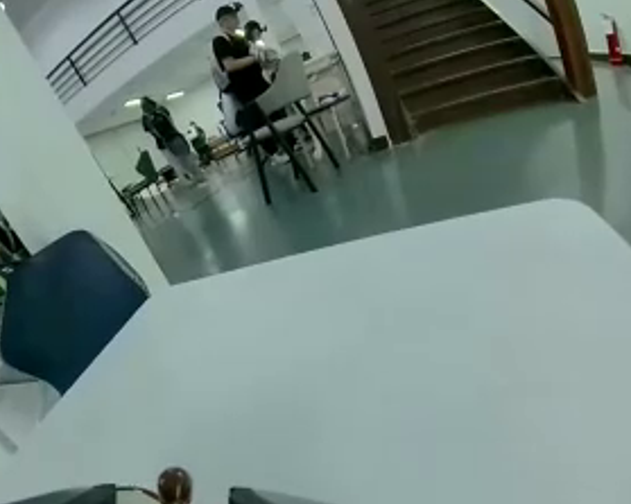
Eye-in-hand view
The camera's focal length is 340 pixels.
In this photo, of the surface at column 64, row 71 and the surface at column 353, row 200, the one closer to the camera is the surface at column 353, row 200.
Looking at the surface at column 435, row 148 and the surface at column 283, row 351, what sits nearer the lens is the surface at column 283, row 351.
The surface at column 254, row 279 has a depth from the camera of 0.47 metres.
